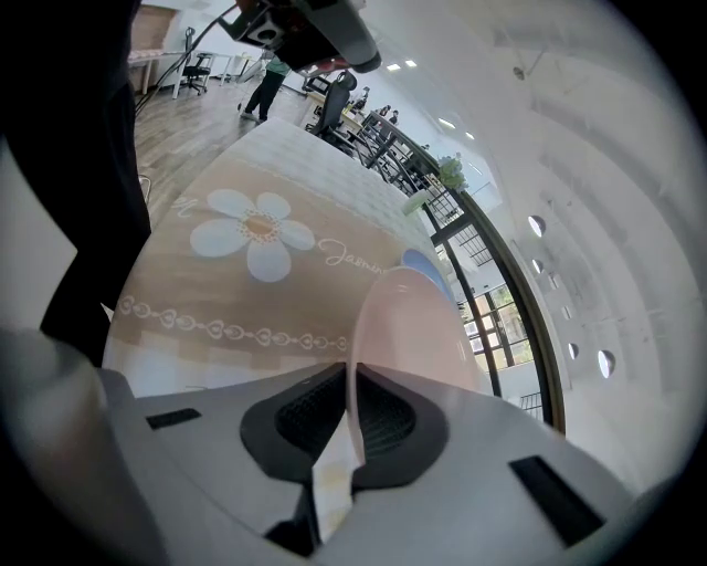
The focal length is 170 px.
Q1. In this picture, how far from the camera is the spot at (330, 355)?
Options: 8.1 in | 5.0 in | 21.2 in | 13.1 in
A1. 8.1 in

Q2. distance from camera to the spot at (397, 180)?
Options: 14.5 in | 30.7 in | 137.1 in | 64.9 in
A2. 137.1 in

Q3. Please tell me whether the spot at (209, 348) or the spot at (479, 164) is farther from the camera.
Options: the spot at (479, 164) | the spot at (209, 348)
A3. the spot at (479, 164)

